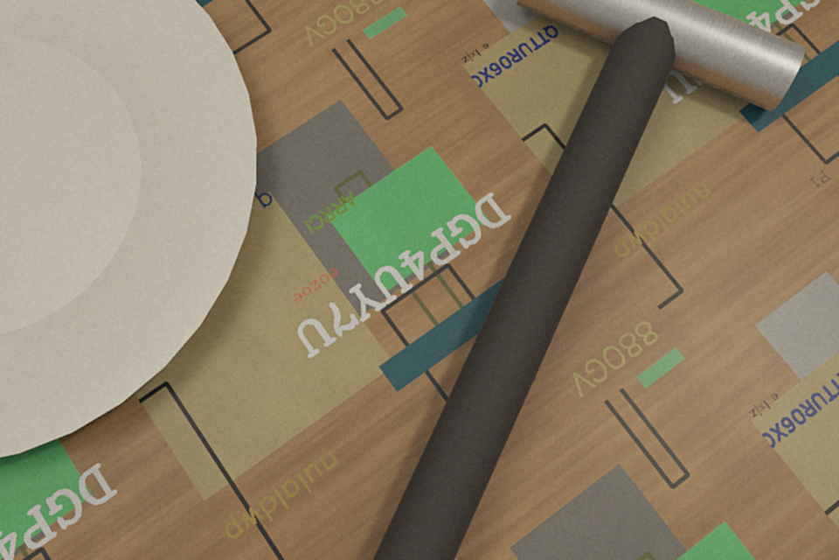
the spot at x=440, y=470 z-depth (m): 0.30
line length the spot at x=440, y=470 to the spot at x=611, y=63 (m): 0.17
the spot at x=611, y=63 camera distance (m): 0.34
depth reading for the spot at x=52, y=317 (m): 0.33
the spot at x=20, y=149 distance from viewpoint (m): 0.35
